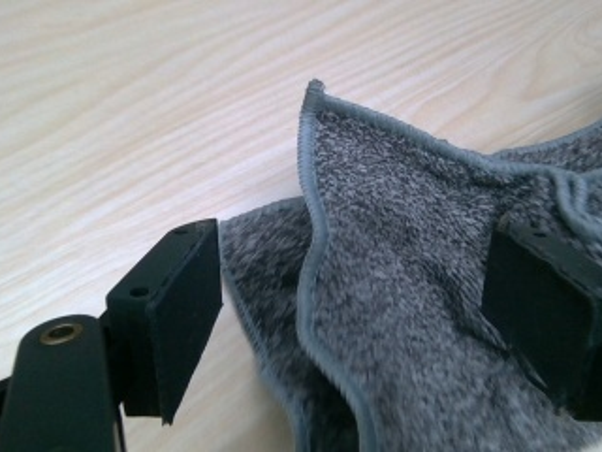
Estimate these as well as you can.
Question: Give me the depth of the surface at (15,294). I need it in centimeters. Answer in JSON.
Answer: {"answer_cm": 15.9}

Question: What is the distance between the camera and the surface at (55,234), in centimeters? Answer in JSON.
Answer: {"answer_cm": 17.2}

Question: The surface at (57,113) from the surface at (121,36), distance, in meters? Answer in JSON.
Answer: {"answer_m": 0.063}

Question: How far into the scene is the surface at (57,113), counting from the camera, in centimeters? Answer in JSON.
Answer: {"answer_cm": 20.3}

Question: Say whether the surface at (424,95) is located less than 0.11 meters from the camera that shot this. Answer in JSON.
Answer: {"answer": false}

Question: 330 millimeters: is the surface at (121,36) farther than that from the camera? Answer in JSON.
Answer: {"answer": false}

